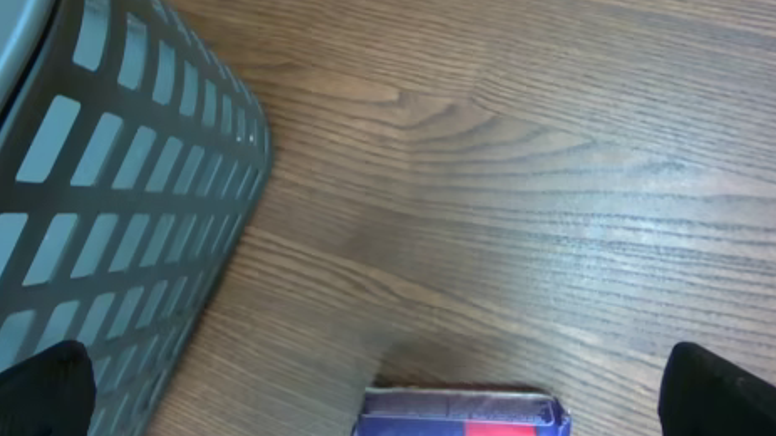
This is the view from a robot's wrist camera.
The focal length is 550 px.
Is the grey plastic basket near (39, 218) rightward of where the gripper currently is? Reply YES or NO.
NO.

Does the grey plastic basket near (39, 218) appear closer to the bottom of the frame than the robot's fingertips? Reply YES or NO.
NO.

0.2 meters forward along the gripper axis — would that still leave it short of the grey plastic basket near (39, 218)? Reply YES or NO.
NO.

